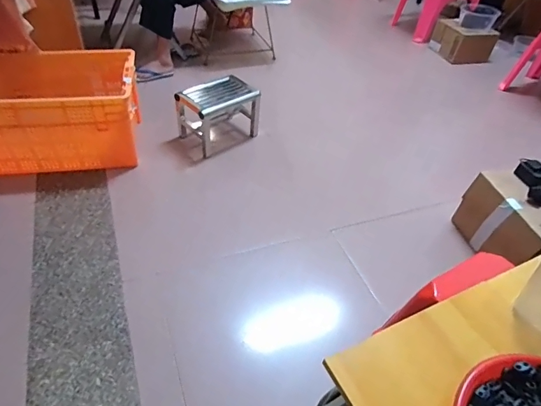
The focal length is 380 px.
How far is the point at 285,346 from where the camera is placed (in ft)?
3.993

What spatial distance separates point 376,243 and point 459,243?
0.879 feet

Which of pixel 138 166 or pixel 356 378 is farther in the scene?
pixel 138 166

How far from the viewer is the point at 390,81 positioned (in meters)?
2.488

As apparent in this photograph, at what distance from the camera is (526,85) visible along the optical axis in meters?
2.343

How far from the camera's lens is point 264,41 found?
7.628ft

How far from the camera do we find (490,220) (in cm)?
122.6

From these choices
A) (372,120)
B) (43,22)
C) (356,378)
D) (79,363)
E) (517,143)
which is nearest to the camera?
(356,378)

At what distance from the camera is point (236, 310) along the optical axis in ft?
4.081

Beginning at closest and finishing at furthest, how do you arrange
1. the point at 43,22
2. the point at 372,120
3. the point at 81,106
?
the point at 81,106, the point at 43,22, the point at 372,120

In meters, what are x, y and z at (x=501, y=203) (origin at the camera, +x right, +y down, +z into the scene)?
(0.702, 0.003, 1.193)

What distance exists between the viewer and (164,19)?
1983 millimetres

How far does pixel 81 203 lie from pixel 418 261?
3.930ft

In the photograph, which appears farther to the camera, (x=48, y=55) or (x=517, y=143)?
(x=517, y=143)

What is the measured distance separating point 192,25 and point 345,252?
6.131ft

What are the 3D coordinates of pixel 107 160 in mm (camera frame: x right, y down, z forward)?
(-636, -165, 1458)

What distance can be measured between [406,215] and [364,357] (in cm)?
100.9

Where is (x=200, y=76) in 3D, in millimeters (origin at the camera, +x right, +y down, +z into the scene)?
(-445, -796, 2391)

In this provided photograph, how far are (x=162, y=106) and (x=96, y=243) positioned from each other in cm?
110.1

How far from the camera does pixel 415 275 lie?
1326 mm

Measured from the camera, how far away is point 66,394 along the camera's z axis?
879mm

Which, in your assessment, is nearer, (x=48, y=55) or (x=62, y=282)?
(x=62, y=282)

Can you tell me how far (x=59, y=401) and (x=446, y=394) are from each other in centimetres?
84.5
